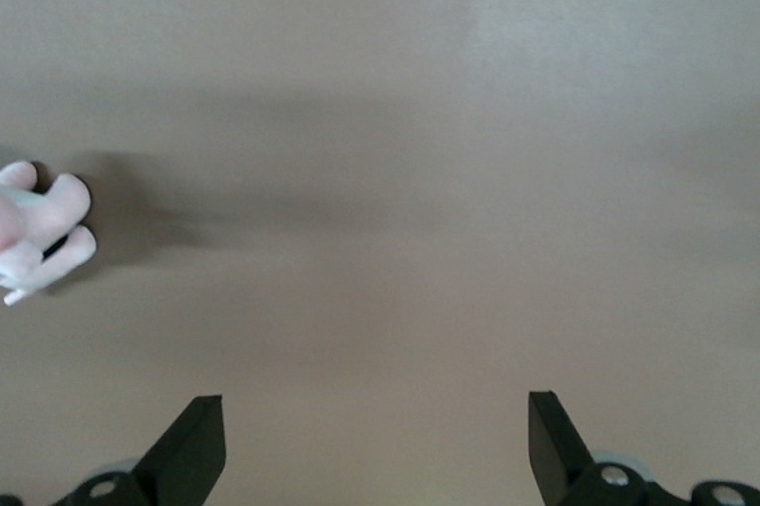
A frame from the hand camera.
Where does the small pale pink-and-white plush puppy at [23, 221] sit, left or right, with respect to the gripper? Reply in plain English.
With respect to the fingers, the small pale pink-and-white plush puppy at [23, 221] is located on the left.

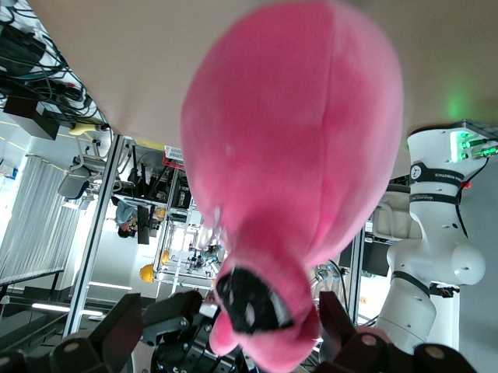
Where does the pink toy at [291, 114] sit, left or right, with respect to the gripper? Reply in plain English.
With respect to the fingers, the pink toy at [291, 114] is located on the right.

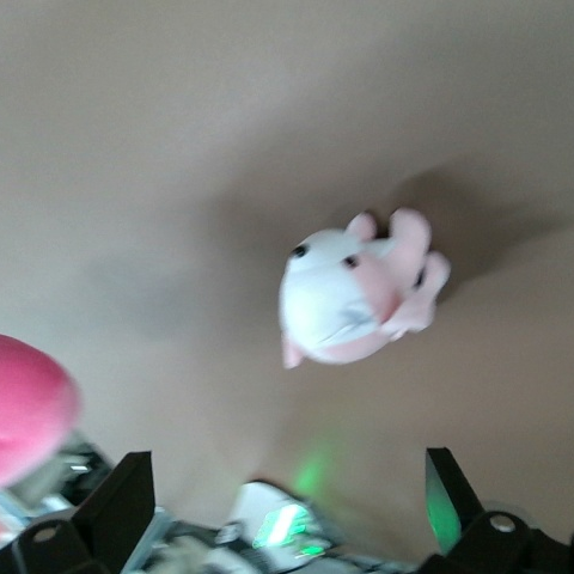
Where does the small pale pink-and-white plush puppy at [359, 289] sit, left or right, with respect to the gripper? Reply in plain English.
With respect to the fingers, the small pale pink-and-white plush puppy at [359, 289] is located on the right.

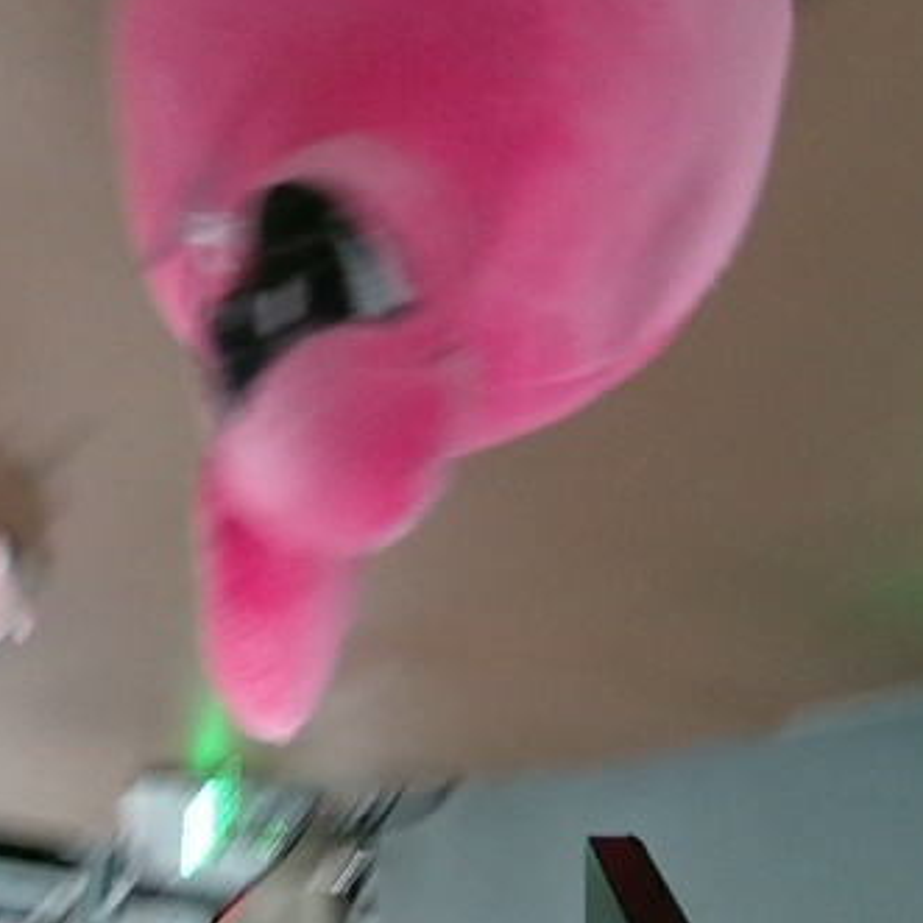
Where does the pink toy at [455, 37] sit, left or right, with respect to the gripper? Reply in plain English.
With respect to the fingers, the pink toy at [455, 37] is located on the right.

